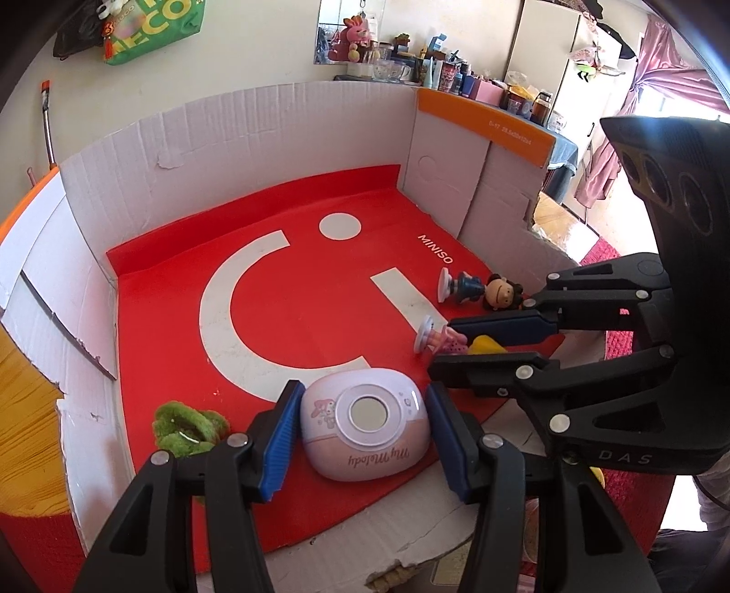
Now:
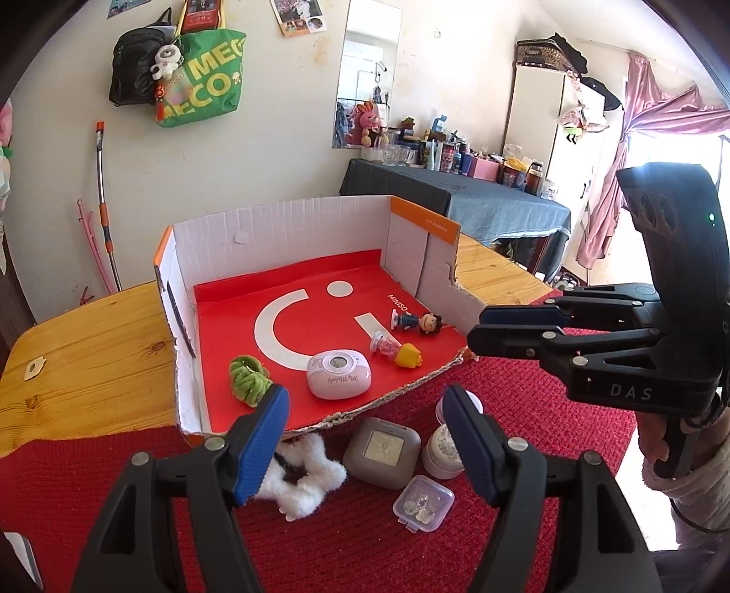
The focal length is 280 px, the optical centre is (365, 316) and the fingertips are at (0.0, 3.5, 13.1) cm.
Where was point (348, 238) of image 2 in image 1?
[352, 145]
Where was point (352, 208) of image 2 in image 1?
[360, 99]
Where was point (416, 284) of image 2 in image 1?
[460, 219]
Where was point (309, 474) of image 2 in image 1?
out of view
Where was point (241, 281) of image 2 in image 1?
[179, 229]
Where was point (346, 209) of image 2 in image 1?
[350, 100]
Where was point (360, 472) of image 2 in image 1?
out of view
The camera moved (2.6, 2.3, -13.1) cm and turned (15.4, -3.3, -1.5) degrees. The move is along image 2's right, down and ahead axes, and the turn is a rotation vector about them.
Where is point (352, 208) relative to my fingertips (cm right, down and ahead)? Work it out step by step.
Same point in image 1: (360, 99)
Lens distortion: noticeable, but triangulation still works here
Without the rotation = (360, 99) rotated by (-15.4, 3.3, 1.5) degrees = (380, 201)
Parallax in x = 380 - 352 = 28 px
Pixels from centre = 380 - 365 = 15 px
Depth = (focal length * move right - pixels from centre * move ahead) / parallax = (280 * 2.6 - 15 * (-13.1)) / 28 = (728 - (-196.5)) / 28 = 924.5 / 28 = 33.0 cm
Right of the camera: about -1.6 cm
Down from the camera: about -13.5 cm
From the fingertips = (right, down, depth) - fingertips = (-1.6, -13.5, 33.0) - (0.0, 3.5, 13.1) = (-1.6, -17.0, 19.9) cm
Would closing now pinch that exact spot? no
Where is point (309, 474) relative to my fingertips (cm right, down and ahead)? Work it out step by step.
Same point in image 1: out of view, so can't triangulate
Depth by eye: about 15.8 cm
Right of the camera: about -3.6 cm
Down from the camera: about 10.2 cm
From the fingertips = (right, down, depth) - fingertips = (-3.6, 10.2, 15.8) - (0.0, 3.5, 13.1) = (-3.6, 6.7, 2.7) cm
Would closing now pinch that exact spot? no
